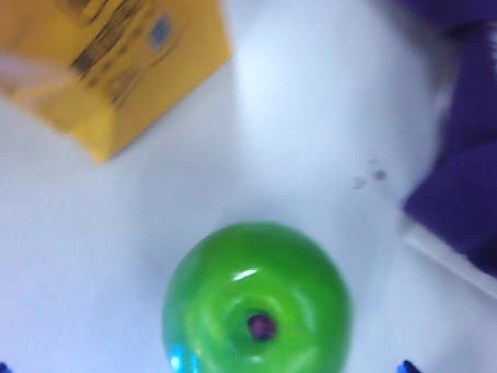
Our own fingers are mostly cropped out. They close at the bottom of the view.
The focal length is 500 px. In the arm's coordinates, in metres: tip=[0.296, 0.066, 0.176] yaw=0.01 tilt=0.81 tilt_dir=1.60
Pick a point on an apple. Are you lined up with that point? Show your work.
Apple: pixel (258, 323)
Spot straight below the gripper: (234, 340)
Error right in the picture ~ 0.009 m
Error up in the picture ~ 0.007 m
Picture right, in the arm's axes = (cos(yaw), sin(yaw)) = (cos(0.01), sin(0.01)) = (1.000, 0.010)
Picture up, in the arm's axes = (-sin(yaw), cos(yaw)) = (-0.010, 1.000)
Move = error right * picture right + error up * picture up = 0.009 * (1.000, 0.010) + 0.007 * (-0.010, 1.000) = (0.009, 0.007) m
New position = tip + move = (0.296, 0.066) + (0.009, 0.007) = (0.305, 0.073) m
Distance to move = sqrt(0.009**2 + 0.007**2) = 0.011 m
Lined up (within 0.02 m)? 0.011 < 0.02, so yes
